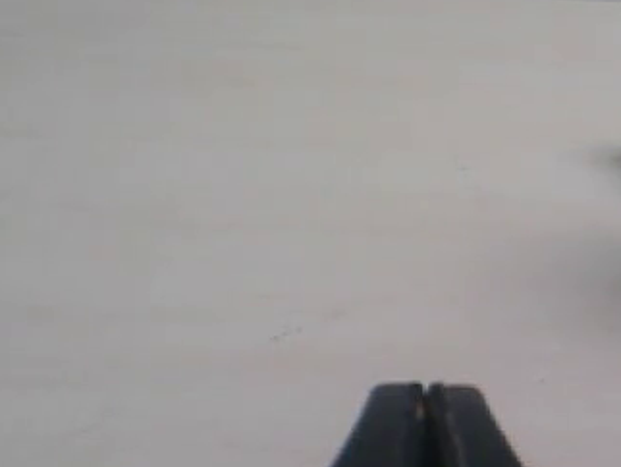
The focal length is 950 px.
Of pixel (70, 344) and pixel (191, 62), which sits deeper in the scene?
pixel (191, 62)
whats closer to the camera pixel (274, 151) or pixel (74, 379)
pixel (74, 379)
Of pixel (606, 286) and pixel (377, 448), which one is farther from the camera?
pixel (606, 286)
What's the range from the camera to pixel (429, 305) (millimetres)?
roughly 399 mm
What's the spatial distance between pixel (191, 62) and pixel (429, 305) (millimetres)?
roughly 254 mm
